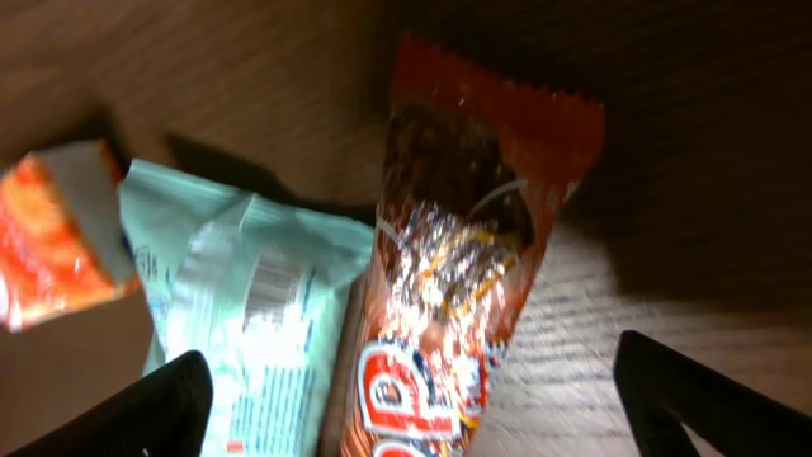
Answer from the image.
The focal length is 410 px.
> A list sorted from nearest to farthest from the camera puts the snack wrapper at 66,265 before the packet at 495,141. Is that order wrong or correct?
Wrong
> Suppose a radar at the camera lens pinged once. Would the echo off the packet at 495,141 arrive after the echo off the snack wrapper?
No
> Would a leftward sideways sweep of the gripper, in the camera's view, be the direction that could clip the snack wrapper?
Yes
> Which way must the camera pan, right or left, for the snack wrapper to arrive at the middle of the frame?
Left
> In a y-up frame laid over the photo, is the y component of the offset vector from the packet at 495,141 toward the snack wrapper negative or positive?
Negative
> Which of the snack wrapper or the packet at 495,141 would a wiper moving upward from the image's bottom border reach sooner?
The snack wrapper
